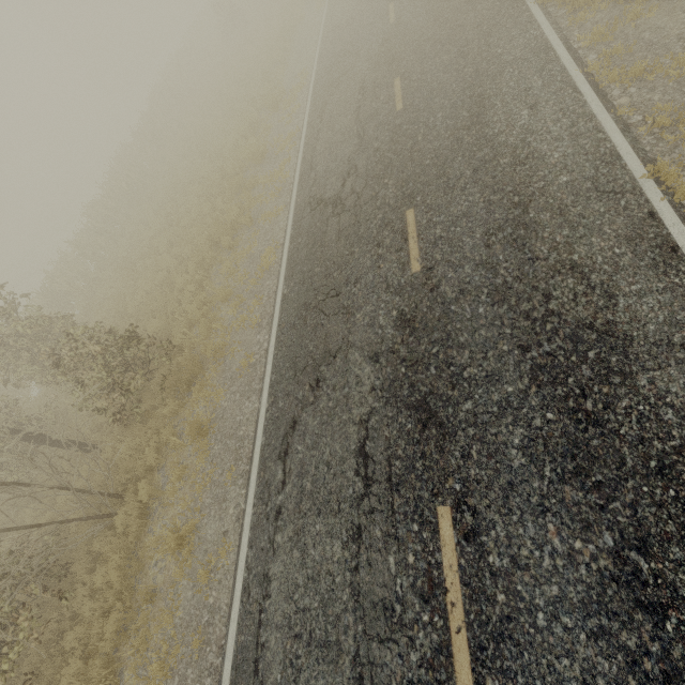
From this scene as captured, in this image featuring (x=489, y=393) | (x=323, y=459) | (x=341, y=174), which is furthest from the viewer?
(x=341, y=174)

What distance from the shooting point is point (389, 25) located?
1239 centimetres

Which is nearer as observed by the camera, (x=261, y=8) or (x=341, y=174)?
(x=341, y=174)

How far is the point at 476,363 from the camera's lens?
5.19m

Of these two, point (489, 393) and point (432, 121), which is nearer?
point (489, 393)

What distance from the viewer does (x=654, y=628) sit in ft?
10.5

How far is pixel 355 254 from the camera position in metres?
7.76

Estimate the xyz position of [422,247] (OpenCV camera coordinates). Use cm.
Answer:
(158, -188, 679)

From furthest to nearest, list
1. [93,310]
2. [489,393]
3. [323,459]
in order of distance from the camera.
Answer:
1. [93,310]
2. [323,459]
3. [489,393]

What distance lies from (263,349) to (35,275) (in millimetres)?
30879

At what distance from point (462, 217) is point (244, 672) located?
8319mm

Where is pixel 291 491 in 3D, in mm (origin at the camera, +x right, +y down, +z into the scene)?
(-880, 2585, 5930)

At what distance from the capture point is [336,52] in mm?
14016

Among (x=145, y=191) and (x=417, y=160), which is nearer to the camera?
(x=417, y=160)

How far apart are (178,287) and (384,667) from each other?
11250mm

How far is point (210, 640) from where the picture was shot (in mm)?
5699

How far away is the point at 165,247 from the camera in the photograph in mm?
14242

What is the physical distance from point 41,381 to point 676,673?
15.4m

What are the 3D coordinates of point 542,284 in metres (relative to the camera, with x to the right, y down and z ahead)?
(3.06, -0.89, 5.25)
